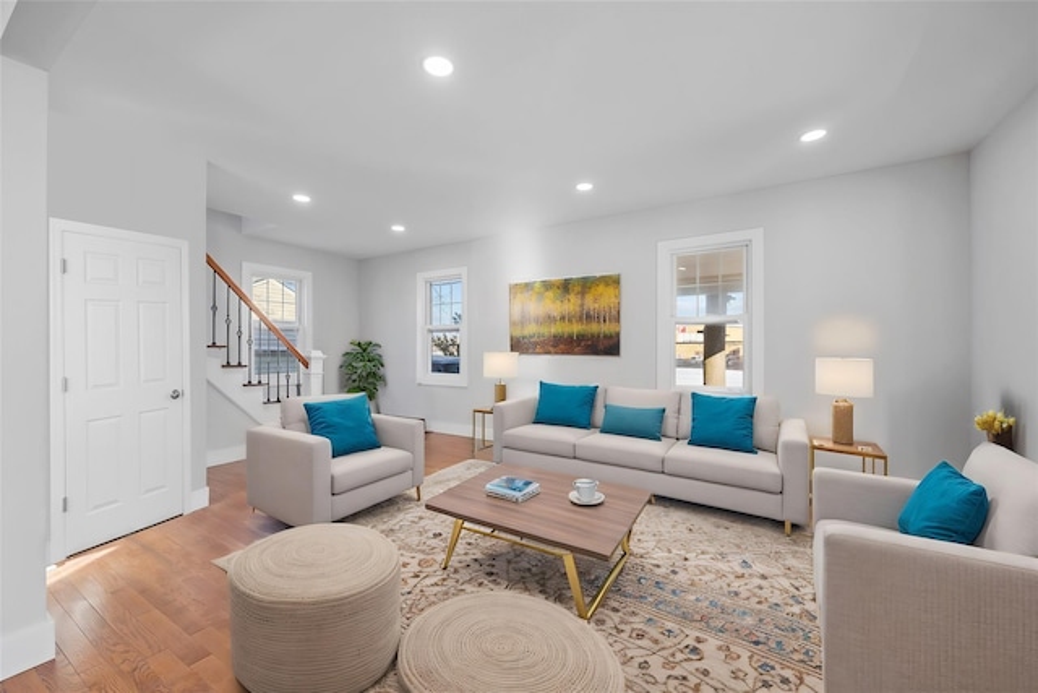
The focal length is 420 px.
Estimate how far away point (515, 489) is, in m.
2.455
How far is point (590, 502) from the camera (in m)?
2.346
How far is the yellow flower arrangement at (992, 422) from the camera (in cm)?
250.4
